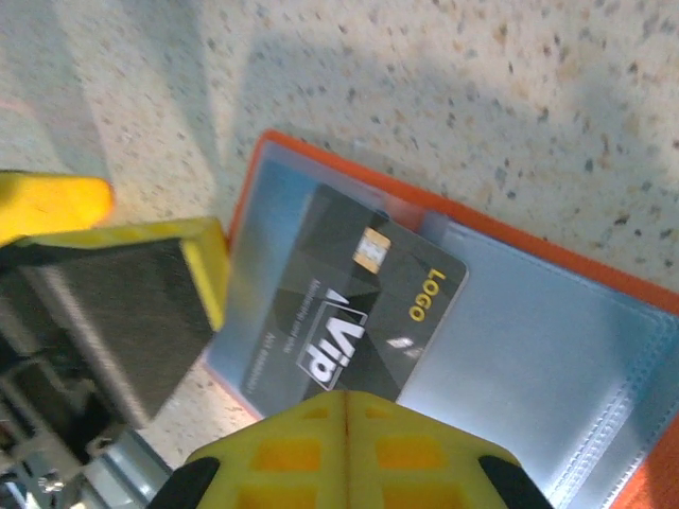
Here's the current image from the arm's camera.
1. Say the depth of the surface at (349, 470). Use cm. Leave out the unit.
6.0
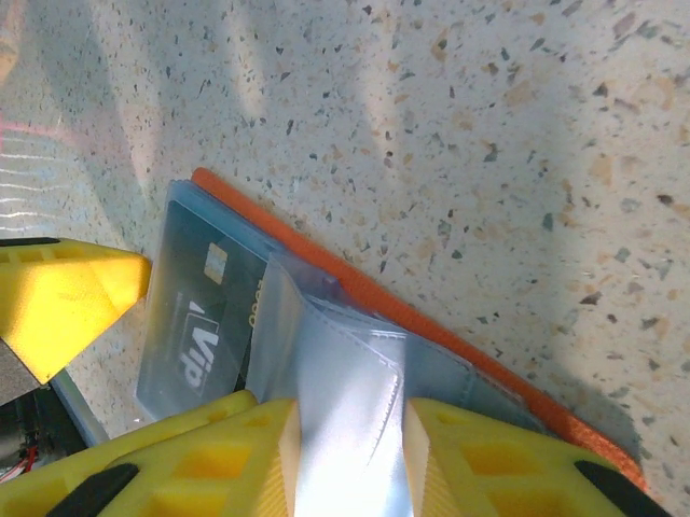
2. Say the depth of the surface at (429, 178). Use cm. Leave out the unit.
9.2
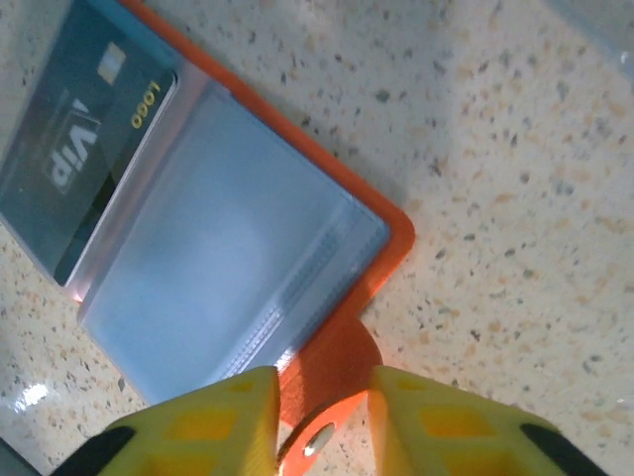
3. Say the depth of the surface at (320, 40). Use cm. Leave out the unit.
11.0
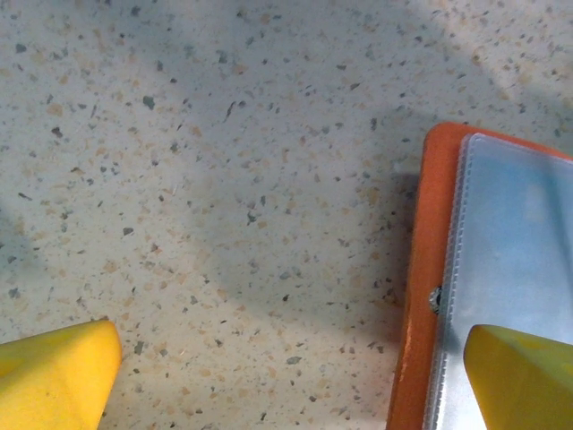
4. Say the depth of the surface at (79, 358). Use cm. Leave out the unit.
7.7
